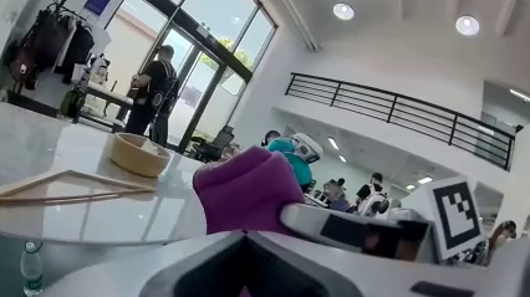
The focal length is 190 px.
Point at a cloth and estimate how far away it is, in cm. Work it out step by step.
Position in the image: (246, 189)
Endpoints: (194, 190), (301, 190)
Size in the image = 301 - 194 = 107 px
Physical size ≈ 11.1 cm
Distance from the camera = focal length × physical size / size in the image = 190 × 11.1 / 107 = 19.7 cm
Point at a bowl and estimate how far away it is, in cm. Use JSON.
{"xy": [141, 155], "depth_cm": 57.5}
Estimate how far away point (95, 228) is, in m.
0.282
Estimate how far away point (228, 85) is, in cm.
463.8
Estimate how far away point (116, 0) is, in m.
2.260
